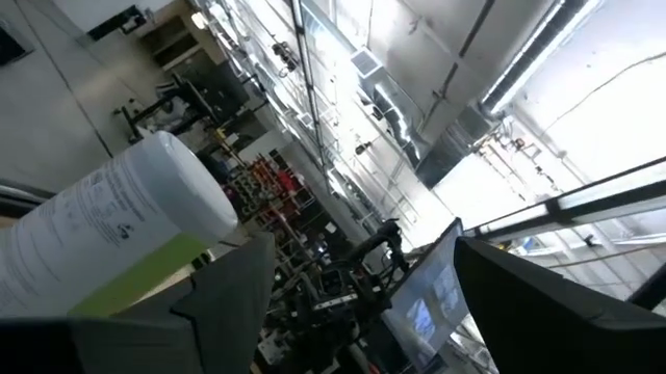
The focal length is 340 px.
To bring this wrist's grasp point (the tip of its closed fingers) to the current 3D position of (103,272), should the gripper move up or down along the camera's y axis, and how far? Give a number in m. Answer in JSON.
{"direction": "down", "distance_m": 0.043}

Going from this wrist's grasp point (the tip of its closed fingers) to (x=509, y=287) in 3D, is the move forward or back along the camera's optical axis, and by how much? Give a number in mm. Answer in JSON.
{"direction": "back", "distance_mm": 31}

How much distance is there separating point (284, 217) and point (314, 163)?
2.734 ft

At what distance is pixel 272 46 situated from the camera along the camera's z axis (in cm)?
398.8

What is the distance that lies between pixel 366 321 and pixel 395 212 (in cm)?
386.2

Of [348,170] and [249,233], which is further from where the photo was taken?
[348,170]

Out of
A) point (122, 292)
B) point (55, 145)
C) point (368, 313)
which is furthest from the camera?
point (55, 145)

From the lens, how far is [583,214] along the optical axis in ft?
7.404

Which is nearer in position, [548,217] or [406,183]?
[548,217]

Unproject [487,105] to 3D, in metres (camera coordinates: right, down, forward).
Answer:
(0.970, -0.543, 2.147)

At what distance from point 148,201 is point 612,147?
8.442 feet

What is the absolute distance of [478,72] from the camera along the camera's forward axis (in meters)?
2.390

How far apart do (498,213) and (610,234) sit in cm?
84.6

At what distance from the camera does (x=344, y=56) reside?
11.362 ft

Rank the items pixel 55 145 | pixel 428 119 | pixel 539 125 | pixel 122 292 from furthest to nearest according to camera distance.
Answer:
pixel 428 119, pixel 539 125, pixel 55 145, pixel 122 292

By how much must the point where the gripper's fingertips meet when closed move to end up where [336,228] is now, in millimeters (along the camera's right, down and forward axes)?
(-2, 447, 4048)

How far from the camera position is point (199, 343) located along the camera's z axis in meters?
0.060

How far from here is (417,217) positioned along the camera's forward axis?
4.332 m

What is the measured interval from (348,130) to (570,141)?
246.3 cm

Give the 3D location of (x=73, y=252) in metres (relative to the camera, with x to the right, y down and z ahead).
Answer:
(-0.190, 0.045, 0.241)

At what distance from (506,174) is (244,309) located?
10.127 feet

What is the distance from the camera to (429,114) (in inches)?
127.45

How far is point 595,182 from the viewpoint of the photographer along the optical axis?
2.148 metres

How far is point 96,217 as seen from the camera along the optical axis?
0.243 metres

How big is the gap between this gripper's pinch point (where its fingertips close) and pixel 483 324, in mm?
39

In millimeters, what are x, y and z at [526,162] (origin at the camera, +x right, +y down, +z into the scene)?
(1478, -215, 2603)

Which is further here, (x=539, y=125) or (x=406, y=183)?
(x=406, y=183)
